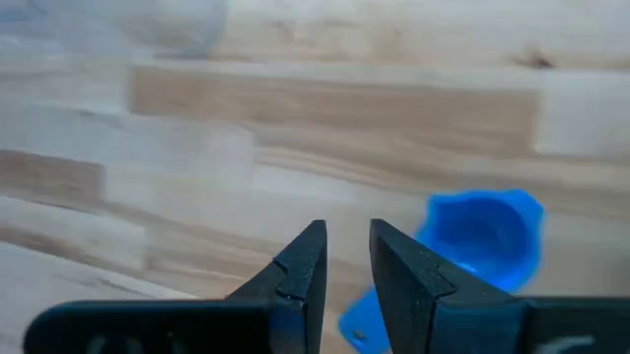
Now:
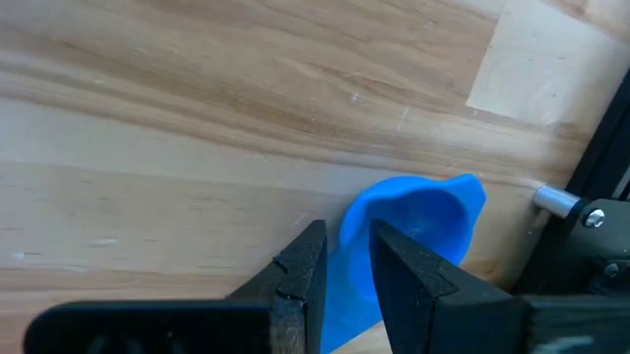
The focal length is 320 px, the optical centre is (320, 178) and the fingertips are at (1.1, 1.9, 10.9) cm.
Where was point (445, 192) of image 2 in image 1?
[503, 202]
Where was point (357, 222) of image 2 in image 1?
[429, 230]
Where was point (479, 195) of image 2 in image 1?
[534, 206]
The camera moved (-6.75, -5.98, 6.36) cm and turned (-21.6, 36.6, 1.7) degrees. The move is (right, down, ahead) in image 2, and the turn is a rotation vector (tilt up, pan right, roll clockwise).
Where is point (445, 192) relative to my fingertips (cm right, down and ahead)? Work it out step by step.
Match in image 1: (503, 202)
Lens distortion: small
Corrected for the turn = (503, 202) rotated by (21.6, -36.6, -1.7) degrees = (281, 77)
Parallax in x = 281 - 445 = -164 px
Pixels from centre = 281 - 320 = -39 px
Depth = (focal length * move right - pixels from centre * move ahead) / parallax = (320 * (-6.75) - (-39) * 6.36) / (-164) = (-2160 - (-248.04)) / (-164) = -1911.96 / (-164) = 11.7 cm
Right of the camera = (x - centre x) * depth / focal length = (445 - 320) * 11.7 / 320 = 4.6 cm
Down from the camera = (y - centre y) * depth / focal length = (192 - 178) * 11.7 / 320 = 0.5 cm
From the fingertips = (right, down, depth) - fingertips = (4.6, 0.5, 11.7) - (1.1, 1.9, 10.9) = (3.5, -1.4, 0.8) cm
Is that point where the fingertips would close? maybe
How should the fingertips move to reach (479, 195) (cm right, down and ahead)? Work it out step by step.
Match in image 1: (534, 206)
Lens distortion: small
Corrected for the turn = (534, 206) rotated by (21.6, -36.6, -1.7) degrees = (304, 82)
Parallax in x = 304 - 479 = -175 px
Pixels from centre = 304 - 320 = -16 px
Depth = (focal length * move right - pixels from centre * move ahead) / parallax = (320 * (-6.75) - (-16) * 6.36) / (-175) = (-2160 - (-101.76)) / (-175) = -2058.24 / (-175) = 11.8 cm
Right of the camera = (x - centre x) * depth / focal length = (479 - 320) * 11.8 / 320 = 5.9 cm
Down from the camera = (y - centre y) * depth / focal length = (195 - 178) * 11.8 / 320 = 0.6 cm
From the fingertips = (right, down, depth) - fingertips = (5.9, 0.6, 11.8) - (1.1, 1.9, 10.9) = (4.8, -1.3, 0.9) cm
Is that point where the fingertips would close? maybe
